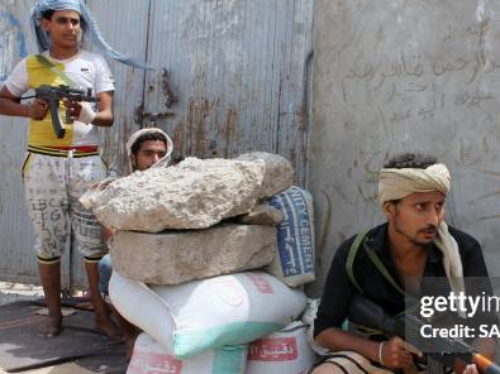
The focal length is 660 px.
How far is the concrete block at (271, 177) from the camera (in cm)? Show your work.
Opposite edges: (252, 151), (277, 194)
Real span: about 24.3 cm
Apparent span = sqrt((277 - 252)^2 + (194 - 151)^2) = 50 px
Depth = focal length * real span / apparent span = 660 * 24.3 / 50 = 320.8 cm
